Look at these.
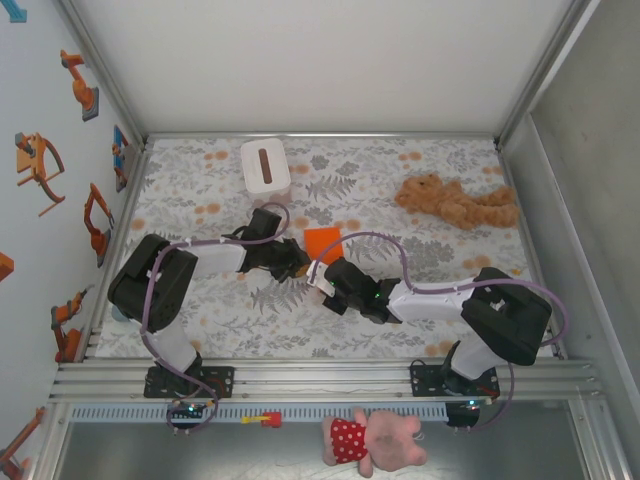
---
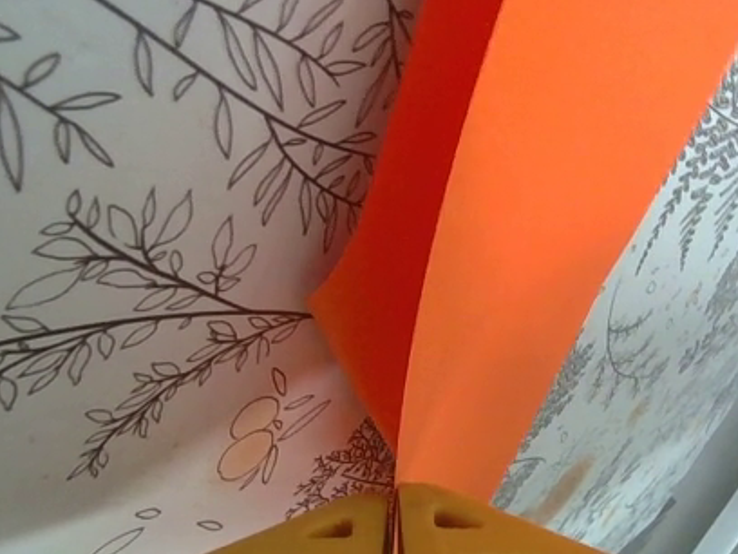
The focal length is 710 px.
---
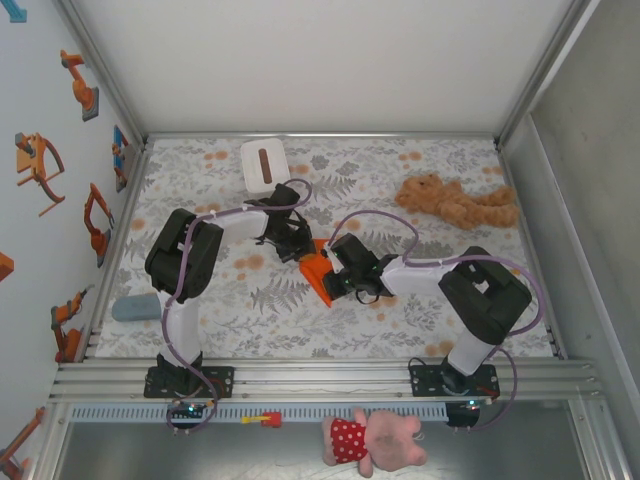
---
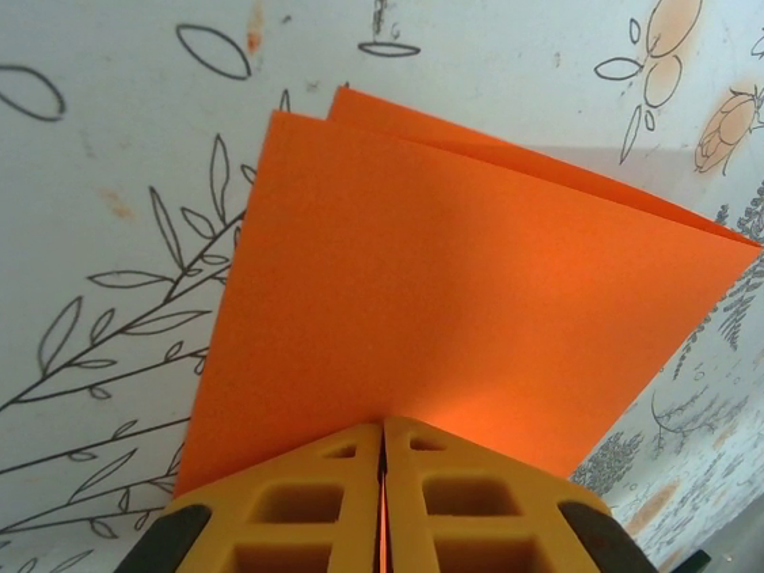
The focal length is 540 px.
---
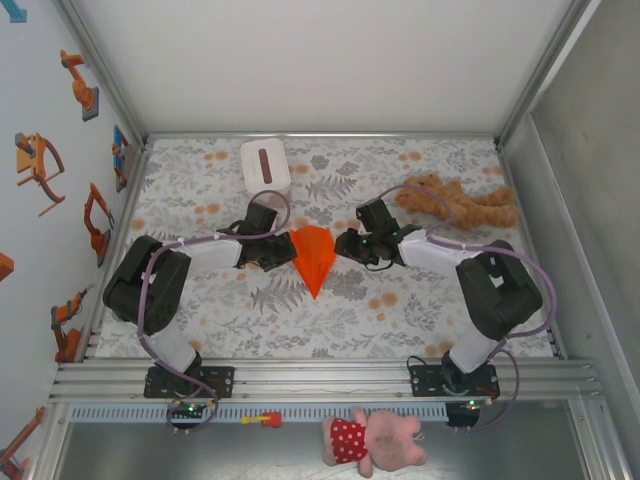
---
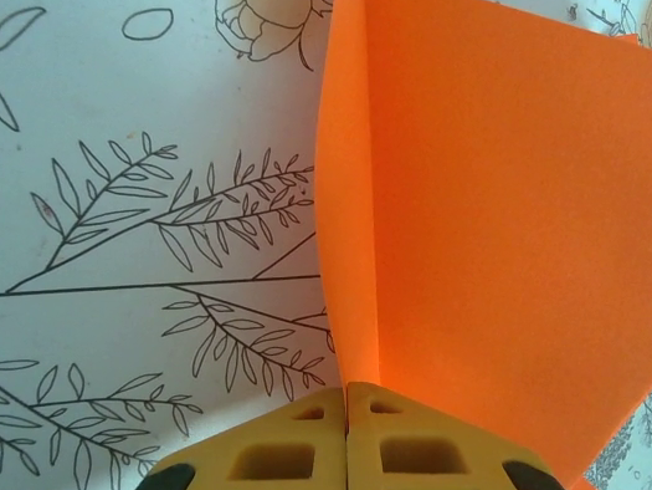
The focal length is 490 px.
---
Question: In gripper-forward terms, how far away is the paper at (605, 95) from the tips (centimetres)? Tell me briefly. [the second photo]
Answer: Approximately 5.3 cm.

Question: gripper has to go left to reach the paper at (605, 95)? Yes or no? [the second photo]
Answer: no

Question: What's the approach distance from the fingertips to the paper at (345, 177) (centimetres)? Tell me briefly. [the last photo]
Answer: Roughly 2.4 cm ahead of the tips.

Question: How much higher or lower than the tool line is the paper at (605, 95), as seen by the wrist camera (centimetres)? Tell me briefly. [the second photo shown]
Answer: 4.5 cm up.

